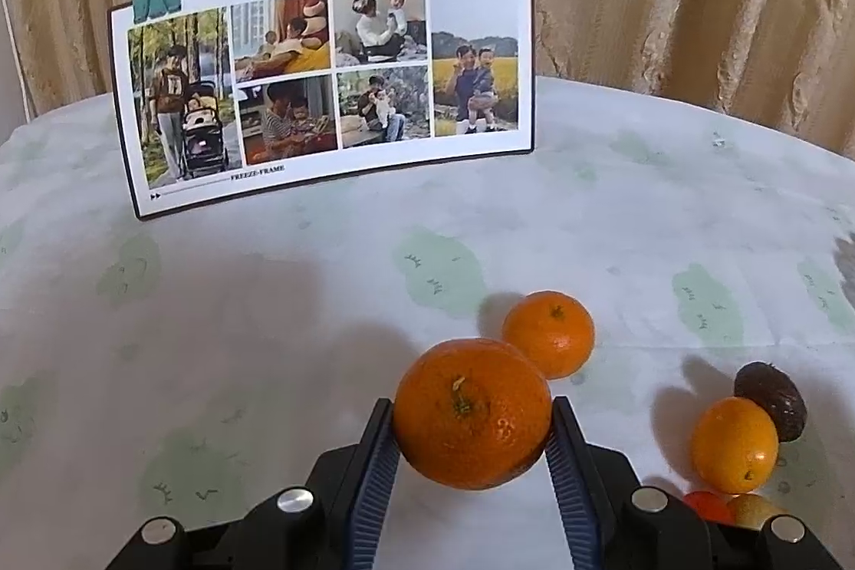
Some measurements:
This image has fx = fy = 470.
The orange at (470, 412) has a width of 3.7 cm.
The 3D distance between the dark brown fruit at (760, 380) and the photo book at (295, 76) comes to 30.8 cm.
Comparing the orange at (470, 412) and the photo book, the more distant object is the photo book.
